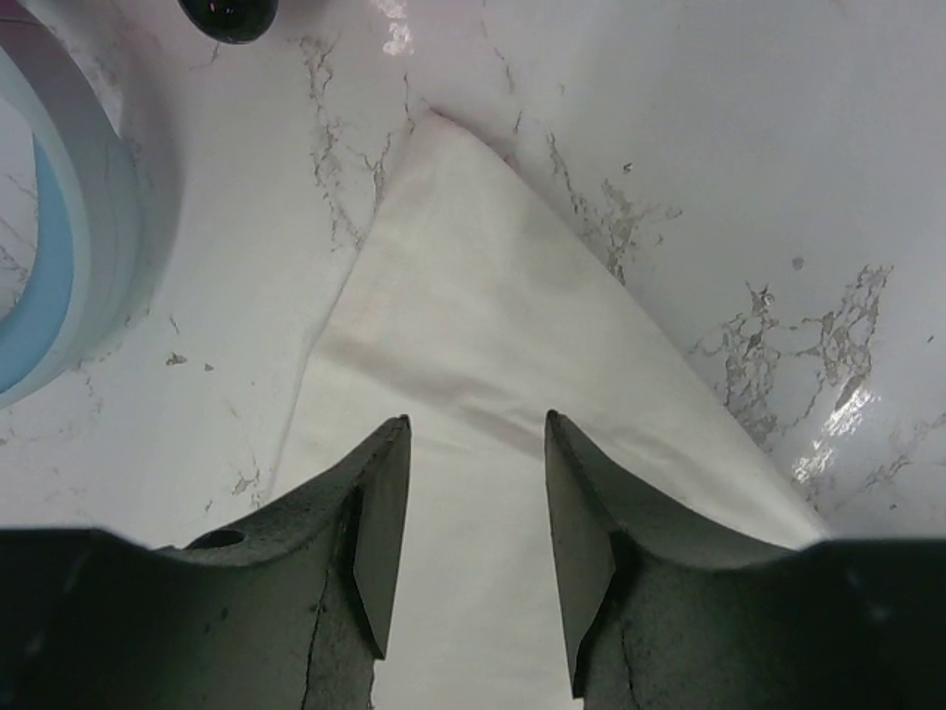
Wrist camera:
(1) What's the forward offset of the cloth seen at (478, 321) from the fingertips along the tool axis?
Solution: About 8.8 cm, forward only.
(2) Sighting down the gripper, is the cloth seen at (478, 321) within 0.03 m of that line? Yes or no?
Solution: No
